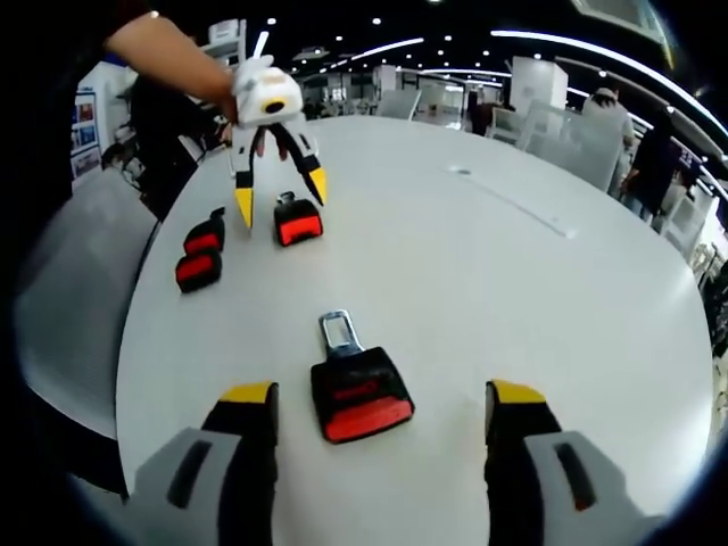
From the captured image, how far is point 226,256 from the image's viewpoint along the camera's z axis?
24.4 centimetres

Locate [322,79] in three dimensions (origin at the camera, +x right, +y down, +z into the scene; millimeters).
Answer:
(-1278, -5174, 4523)

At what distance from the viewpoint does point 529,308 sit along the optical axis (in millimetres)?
180

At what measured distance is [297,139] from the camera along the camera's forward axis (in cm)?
24.9

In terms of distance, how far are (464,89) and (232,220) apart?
682.7 cm

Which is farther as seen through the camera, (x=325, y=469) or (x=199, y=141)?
(x=199, y=141)

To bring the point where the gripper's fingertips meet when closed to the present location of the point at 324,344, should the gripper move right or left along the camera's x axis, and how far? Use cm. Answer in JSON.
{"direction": "left", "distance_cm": 3.7}

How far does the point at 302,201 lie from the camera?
0.885ft

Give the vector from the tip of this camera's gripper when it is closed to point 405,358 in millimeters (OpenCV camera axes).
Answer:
(19, -8, 29)

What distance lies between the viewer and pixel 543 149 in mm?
673

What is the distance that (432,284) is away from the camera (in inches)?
8.05

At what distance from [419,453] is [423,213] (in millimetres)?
269

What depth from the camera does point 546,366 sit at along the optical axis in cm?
13.8

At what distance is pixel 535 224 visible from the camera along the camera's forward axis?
0.290m

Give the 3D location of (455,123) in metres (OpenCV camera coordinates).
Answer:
(1.993, -3.713, 4.615)

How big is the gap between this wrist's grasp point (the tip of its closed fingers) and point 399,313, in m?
0.070

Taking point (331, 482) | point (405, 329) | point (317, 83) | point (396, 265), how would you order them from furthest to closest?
point (317, 83) → point (396, 265) → point (405, 329) → point (331, 482)

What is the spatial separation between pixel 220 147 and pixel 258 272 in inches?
53.99

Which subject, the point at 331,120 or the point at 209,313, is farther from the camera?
the point at 331,120

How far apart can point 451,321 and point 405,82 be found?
6.814 metres

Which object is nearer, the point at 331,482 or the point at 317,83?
the point at 331,482

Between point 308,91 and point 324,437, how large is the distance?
690.8 centimetres

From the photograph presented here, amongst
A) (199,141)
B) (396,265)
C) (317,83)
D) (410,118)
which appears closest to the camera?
(396,265)

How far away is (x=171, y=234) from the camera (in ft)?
1.004

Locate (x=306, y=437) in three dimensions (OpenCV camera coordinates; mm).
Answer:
(-38, 93, 115)

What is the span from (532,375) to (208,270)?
29.5cm

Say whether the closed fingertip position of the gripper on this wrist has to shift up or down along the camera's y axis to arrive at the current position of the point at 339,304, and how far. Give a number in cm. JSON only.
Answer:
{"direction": "up", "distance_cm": 4.2}
